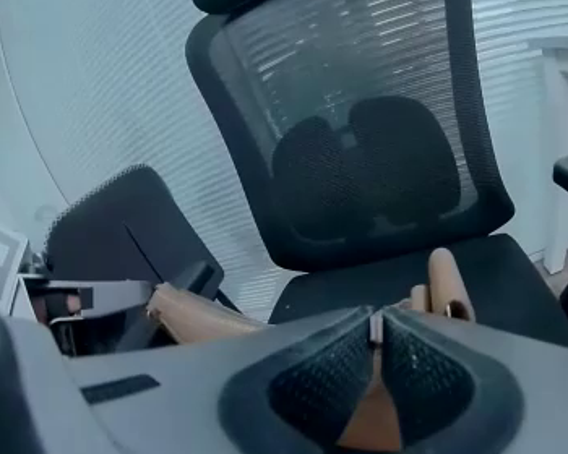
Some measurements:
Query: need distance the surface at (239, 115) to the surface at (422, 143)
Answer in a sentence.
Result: Between the surface at (239, 115) and the surface at (422, 143), the distance is 0.326 m.
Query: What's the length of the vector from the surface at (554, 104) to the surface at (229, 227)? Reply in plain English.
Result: Straight-line distance, the surface at (554, 104) to the surface at (229, 227): 0.967 m.
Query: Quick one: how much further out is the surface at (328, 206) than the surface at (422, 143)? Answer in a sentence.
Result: In this image, the surface at (328, 206) is behind the surface at (422, 143) by roughly 0.124 m.
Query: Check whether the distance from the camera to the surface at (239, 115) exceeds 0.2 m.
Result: yes
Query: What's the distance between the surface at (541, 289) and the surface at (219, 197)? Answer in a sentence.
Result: The actual distance between the surface at (541, 289) and the surface at (219, 197) is close to 0.799 m.
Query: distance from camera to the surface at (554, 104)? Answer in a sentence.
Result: In camera coordinates, the surface at (554, 104) has a depth of 0.262 m.
